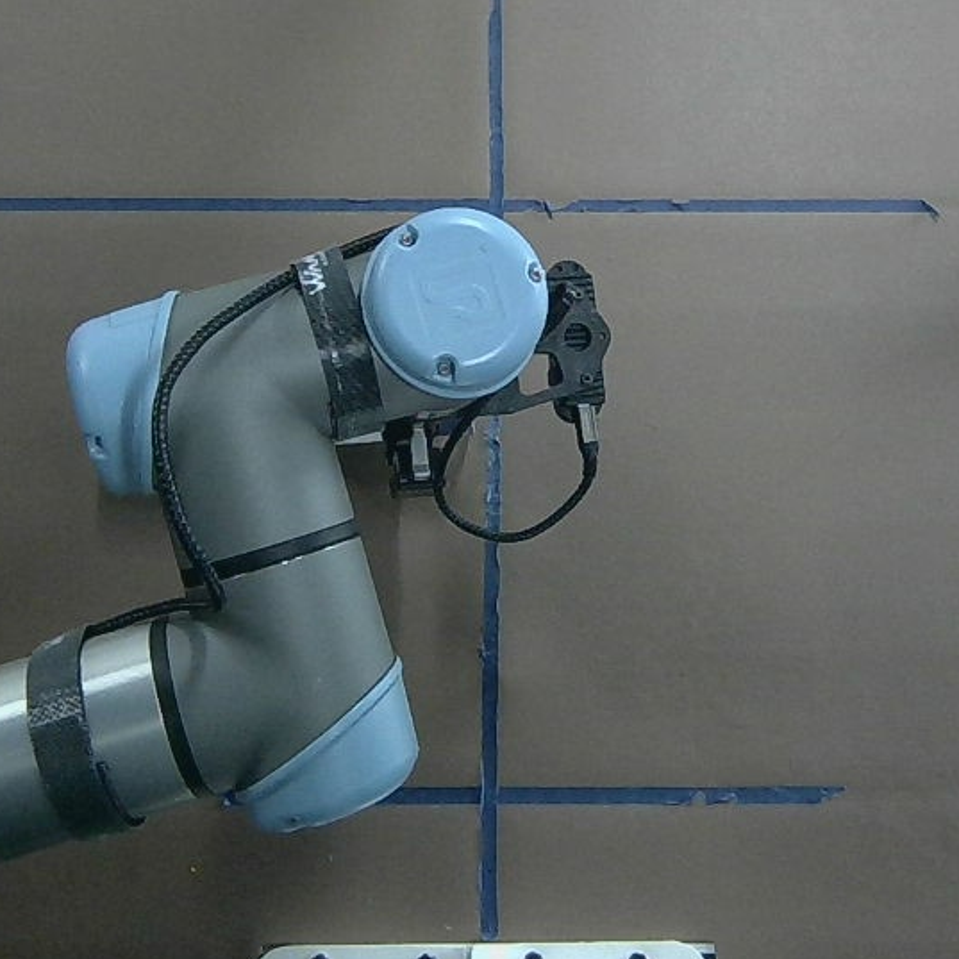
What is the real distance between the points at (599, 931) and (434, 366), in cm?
41.3
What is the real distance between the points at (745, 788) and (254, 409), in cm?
43.1
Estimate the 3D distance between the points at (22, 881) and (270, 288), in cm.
44.8
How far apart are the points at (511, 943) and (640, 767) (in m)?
0.125
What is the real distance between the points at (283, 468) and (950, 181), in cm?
60.0
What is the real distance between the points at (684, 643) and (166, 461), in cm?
40.5
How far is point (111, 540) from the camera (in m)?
0.805
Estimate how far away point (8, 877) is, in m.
0.735
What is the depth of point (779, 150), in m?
0.916
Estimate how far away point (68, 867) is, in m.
0.738
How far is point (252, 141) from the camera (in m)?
0.914
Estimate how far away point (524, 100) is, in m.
0.929
